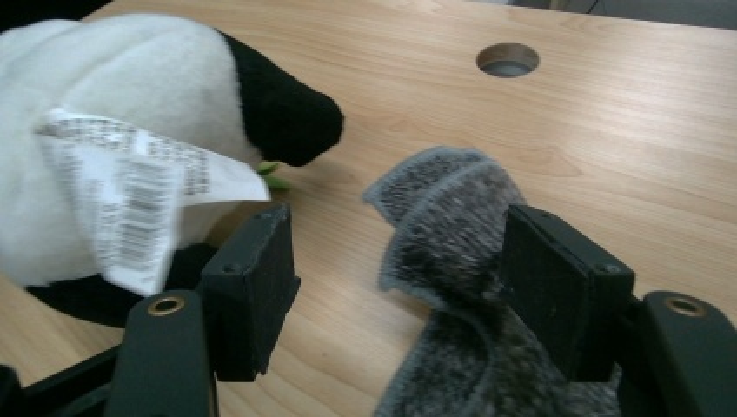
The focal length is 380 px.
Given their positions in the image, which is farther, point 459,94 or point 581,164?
point 459,94

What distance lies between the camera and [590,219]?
0.212 metres

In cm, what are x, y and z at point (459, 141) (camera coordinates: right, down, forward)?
(6.4, -4.6, 26.4)

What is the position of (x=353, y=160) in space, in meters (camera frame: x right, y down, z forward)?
(-0.010, -0.034, 0.269)

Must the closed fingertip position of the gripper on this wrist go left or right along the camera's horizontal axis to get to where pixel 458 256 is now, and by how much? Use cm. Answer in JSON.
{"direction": "right", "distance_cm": 2.6}

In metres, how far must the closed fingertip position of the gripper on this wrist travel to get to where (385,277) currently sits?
0.050

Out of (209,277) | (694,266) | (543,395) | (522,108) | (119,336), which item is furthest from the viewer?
(522,108)

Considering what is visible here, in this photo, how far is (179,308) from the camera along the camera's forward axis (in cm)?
6.4

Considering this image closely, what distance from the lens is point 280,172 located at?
0.898 feet

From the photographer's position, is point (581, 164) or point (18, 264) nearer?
point (18, 264)

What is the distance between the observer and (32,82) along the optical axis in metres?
0.143

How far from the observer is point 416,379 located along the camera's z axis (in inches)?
6.31

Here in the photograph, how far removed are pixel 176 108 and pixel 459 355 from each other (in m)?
0.163

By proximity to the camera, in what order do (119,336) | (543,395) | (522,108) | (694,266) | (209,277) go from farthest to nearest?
(522,108), (119,336), (694,266), (543,395), (209,277)

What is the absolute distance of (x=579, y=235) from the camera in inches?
3.25

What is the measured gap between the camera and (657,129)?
242 mm

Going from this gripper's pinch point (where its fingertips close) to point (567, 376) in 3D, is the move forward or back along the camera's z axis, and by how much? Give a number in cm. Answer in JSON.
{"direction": "back", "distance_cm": 3.7}

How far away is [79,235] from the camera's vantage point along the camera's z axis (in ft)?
0.459

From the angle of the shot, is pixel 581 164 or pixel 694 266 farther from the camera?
pixel 581 164

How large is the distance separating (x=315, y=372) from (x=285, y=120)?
0.421ft

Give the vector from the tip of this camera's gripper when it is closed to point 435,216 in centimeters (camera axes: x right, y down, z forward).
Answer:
(1.7, -0.3, 3.4)

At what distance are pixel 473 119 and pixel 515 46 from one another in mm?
100

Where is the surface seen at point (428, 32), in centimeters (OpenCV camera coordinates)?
(5.7, -16.5, 35.3)

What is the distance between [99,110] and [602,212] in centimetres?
24.9

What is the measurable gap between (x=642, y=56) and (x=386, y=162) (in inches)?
8.42

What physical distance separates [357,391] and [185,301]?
5.33 inches

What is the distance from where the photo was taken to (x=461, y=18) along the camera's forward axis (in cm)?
35.8
